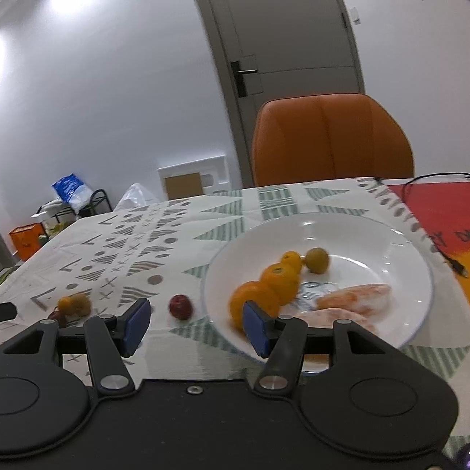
Prompt: If the yellow-brown round fruit at pixel (317,259) and the small red fruit at pixel (180,305) were packed in a box in reverse order from how the photo shows them, which side would the yellow-brown round fruit at pixel (317,259) be on, right or left?
Response: left

Prompt: If the two objects switched spots, which would shift left in the camera's view, the small red fruit at pixel (180,305) or the yellow-brown round fruit at pixel (317,259)?
Response: the yellow-brown round fruit

